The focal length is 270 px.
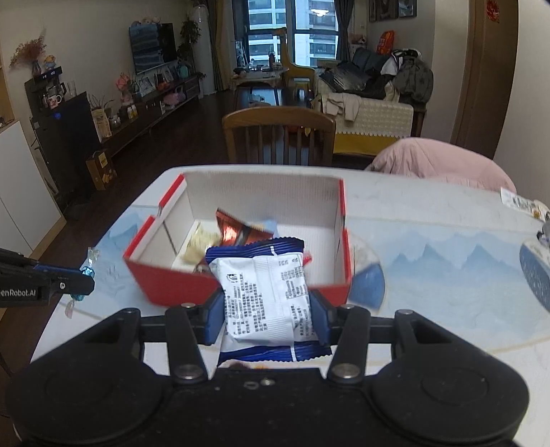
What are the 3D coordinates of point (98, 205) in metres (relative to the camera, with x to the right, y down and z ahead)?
(-1.460, -0.159, 1.867)

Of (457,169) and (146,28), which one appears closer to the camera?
(457,169)

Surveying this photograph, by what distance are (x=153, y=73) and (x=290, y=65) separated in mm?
2242

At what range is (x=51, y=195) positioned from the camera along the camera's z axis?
5.044ft

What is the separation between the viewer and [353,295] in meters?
0.372

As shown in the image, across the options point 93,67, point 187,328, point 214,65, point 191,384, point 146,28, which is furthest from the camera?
point 214,65

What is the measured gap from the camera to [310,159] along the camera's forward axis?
2263 mm

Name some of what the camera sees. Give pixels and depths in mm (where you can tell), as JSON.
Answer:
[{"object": "white-and-blue snack packet", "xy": [267, 300], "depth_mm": 136}, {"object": "wooden chair", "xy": [278, 131]}]

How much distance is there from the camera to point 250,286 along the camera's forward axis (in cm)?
14.0

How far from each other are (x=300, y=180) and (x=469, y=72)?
2095mm

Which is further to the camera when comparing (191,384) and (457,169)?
(457,169)

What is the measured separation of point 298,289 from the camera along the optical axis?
140 millimetres

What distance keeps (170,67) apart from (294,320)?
4.470 meters

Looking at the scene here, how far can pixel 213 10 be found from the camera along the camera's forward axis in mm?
3459

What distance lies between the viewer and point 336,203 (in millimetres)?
445

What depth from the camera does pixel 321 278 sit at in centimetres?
39.7

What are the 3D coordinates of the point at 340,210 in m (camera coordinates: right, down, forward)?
(0.091, -0.019, 0.366)

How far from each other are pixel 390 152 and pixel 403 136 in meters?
1.265
